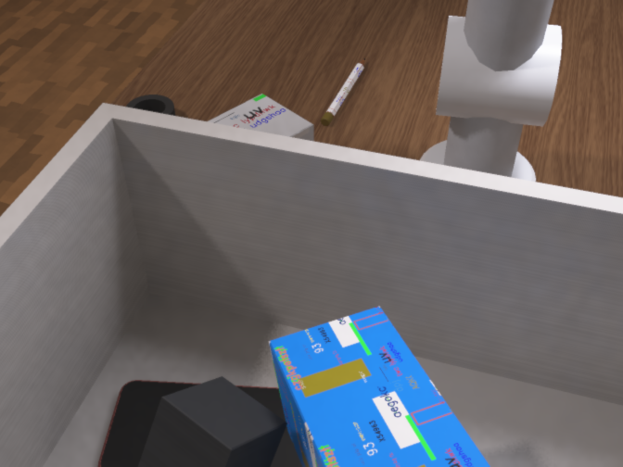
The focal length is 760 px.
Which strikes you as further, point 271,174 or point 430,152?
point 430,152

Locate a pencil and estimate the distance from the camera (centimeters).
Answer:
[342, 94], 80.4 centimeters

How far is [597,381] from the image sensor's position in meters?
0.52

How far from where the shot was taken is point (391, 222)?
478mm

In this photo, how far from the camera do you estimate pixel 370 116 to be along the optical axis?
2.594ft

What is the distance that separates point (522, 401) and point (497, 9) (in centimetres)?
27.3

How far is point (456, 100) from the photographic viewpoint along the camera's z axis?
1.920 ft

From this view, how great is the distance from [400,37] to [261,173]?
49.1cm

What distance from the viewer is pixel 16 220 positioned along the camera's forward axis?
418 mm

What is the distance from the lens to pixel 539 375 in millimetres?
532

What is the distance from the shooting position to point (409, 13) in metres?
0.95

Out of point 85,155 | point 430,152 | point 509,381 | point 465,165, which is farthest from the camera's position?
point 430,152

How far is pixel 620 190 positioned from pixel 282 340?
1.429ft

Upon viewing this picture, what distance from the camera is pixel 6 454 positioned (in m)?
0.45

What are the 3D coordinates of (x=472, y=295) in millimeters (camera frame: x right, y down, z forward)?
(106, 40, 499)

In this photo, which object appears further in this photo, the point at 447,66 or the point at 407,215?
the point at 447,66

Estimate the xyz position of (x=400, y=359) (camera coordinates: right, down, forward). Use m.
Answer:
(0.045, 0.063, 0.380)

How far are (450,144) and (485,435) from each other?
0.25 m
